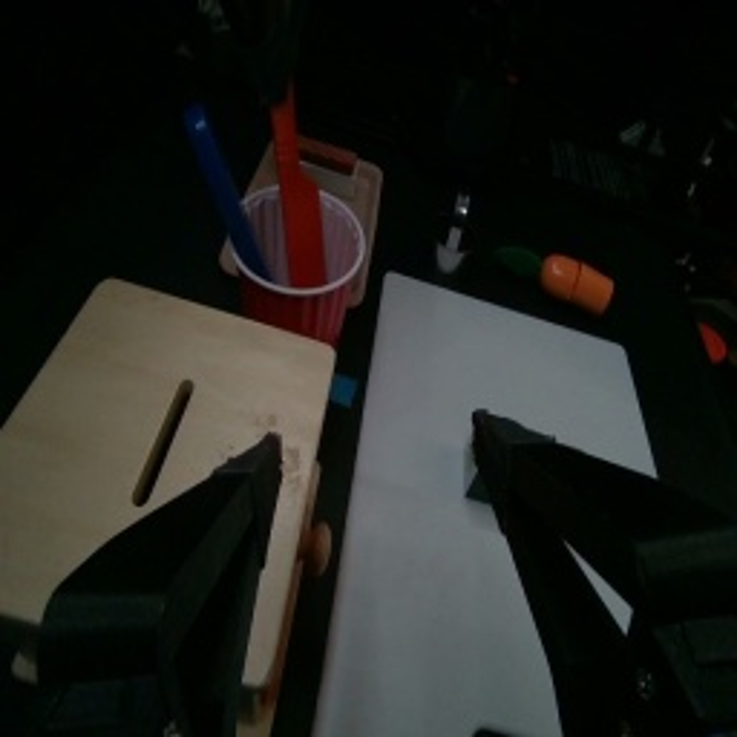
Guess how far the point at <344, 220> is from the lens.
14.0 inches
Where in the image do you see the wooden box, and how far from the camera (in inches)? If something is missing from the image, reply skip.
<159, 433>, 9.0 inches
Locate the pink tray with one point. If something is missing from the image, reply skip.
skip
